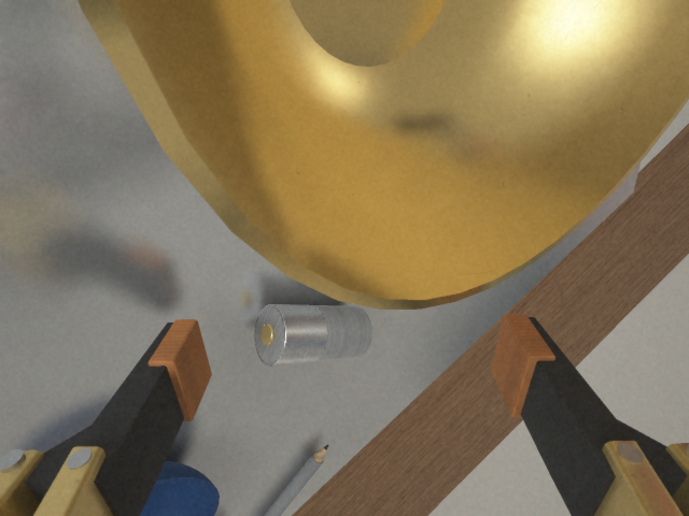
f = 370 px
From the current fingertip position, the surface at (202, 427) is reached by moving 0.073 metres to the left, 0.074 metres down and 0.023 metres forward.
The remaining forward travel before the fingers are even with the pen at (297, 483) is 0.053 metres.
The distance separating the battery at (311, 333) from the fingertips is 0.030 metres.
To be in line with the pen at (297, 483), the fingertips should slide 0.035 metres to the left.
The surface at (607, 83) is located 0.128 metres from the end effector's fingertips.
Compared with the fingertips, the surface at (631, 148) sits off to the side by 0.093 metres to the right.
